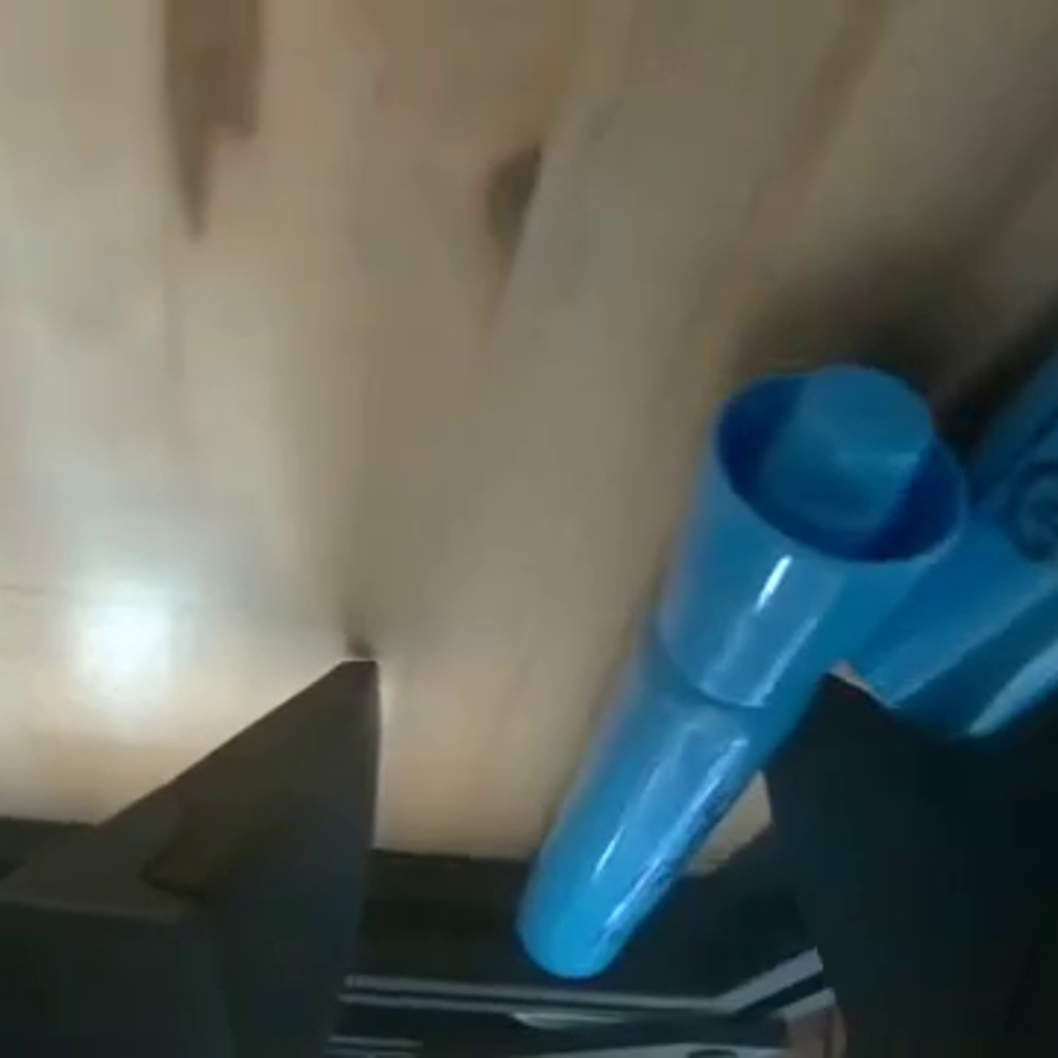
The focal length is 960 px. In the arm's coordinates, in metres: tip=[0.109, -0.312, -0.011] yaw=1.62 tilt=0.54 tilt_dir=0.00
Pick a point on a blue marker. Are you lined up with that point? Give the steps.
Blue marker: at (747, 648)
Going straight down, the gripper lands at: (577, 696)
Offset right in the image ~ 0.012 m
Offset up in the image ~ 0.031 m
Image right, in the arm's axes = (cos(yaw), sin(yaw)) = (cos(1.62), sin(1.62)) = (-0.049, 0.999)
Image up, in the arm's axes = (-sin(yaw), cos(yaw)) = (-0.999, -0.049)
Move = offset right * image right + offset up * image up = 0.012 * (-0.049, 0.999) + 0.031 * (-0.999, -0.049) = (-0.032, 0.010) m
Target = tip + move = (0.109, -0.312) + (-0.032, 0.010) = (0.077, -0.302) m
Distance to move = sqrt((-0.032)**2 + 0.010**2) = 0.034 m
Lined up (within 0.02 m)? 0.034 >= 0.02, so no
